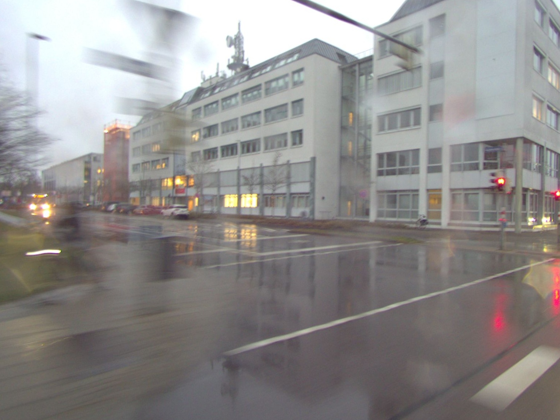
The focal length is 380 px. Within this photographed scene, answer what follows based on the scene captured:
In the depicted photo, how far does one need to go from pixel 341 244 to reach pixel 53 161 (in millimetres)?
16876

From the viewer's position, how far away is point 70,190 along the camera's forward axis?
651 centimetres

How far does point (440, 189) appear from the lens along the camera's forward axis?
34.6 m

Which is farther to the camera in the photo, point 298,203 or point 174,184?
point 174,184

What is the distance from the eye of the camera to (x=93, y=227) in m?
6.72

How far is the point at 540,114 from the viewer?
29326mm

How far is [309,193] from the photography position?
43.7 meters

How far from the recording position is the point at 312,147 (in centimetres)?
4283

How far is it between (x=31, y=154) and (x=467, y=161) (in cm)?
3262

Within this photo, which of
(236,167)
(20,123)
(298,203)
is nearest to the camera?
(20,123)

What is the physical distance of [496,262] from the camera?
11166 mm

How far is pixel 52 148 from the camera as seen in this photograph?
22292 millimetres

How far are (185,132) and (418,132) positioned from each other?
44.5m

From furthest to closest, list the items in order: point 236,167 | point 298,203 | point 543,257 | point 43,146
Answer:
1. point 236,167
2. point 298,203
3. point 43,146
4. point 543,257

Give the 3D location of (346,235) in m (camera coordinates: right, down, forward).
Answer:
(3.59, 1.34, 20.06)

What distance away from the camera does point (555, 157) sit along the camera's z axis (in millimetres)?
32139

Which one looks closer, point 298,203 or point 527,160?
point 527,160

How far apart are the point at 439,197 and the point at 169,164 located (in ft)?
169

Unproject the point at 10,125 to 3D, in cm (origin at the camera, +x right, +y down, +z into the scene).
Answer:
(-1603, -484, 2288)

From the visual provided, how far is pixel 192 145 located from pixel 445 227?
150 ft

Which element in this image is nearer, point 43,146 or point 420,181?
point 43,146

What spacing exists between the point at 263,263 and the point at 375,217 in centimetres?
2710

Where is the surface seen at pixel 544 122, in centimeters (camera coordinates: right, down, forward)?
(2089, -663, 2923)
